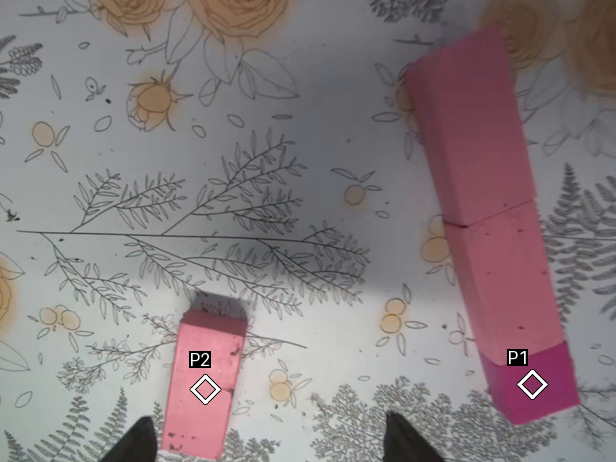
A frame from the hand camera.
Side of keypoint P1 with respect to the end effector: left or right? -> right
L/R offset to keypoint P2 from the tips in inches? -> left: 1.1
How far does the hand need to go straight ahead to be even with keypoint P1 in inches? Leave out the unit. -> 1.4
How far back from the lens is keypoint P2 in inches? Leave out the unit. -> 5.4
